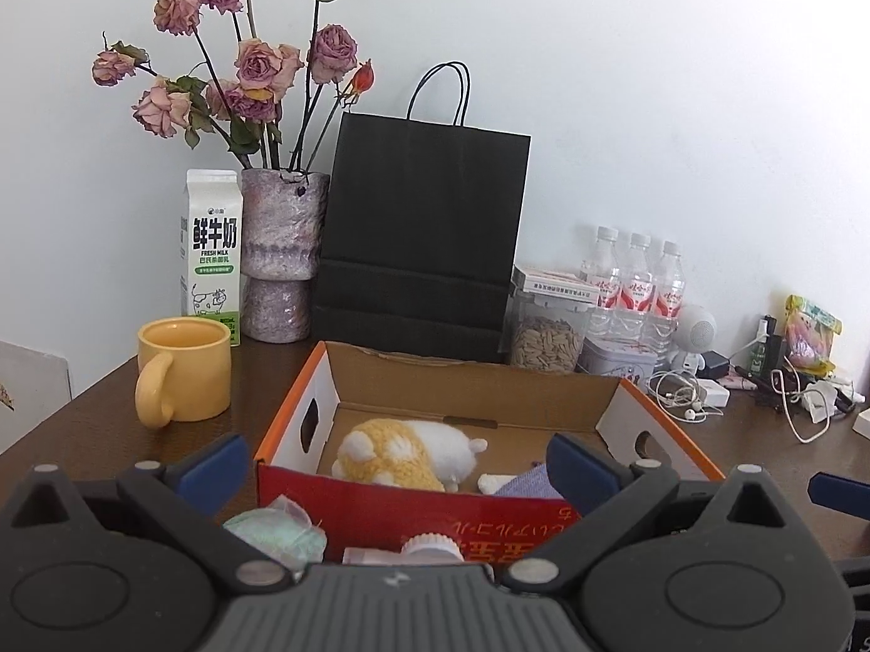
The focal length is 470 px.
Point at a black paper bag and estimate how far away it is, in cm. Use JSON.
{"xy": [420, 242], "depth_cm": 60.1}
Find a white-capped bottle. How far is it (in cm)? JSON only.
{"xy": [429, 548], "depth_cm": 24.3}
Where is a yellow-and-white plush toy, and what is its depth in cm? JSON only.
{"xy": [401, 451], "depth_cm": 30.3}
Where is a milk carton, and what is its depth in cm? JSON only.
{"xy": [212, 251], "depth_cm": 55.6}
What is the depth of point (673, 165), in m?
0.65
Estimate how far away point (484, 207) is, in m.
0.58
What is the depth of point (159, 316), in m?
0.76
